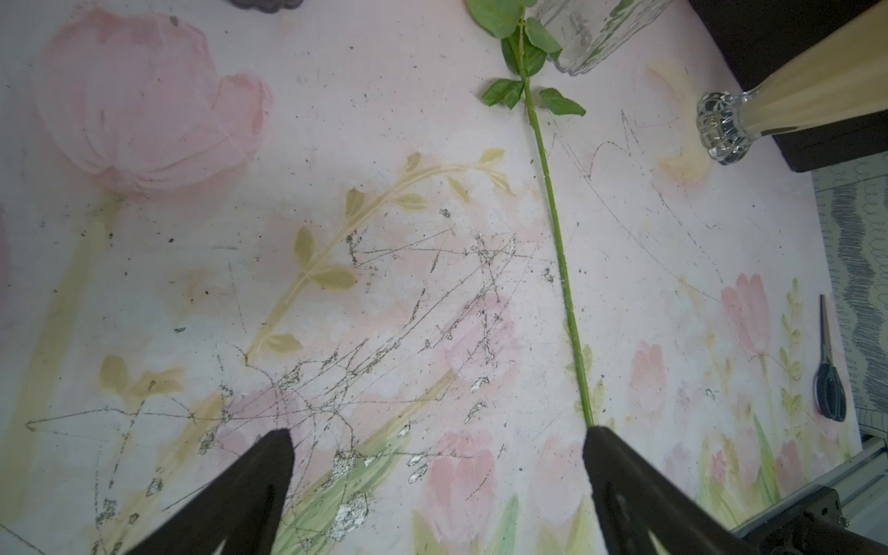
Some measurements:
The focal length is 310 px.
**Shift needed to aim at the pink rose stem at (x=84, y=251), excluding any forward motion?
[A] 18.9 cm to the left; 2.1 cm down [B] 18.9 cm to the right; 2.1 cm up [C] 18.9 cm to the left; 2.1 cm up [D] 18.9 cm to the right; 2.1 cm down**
C

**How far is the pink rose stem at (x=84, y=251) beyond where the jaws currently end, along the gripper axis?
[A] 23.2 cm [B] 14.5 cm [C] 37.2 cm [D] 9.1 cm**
D

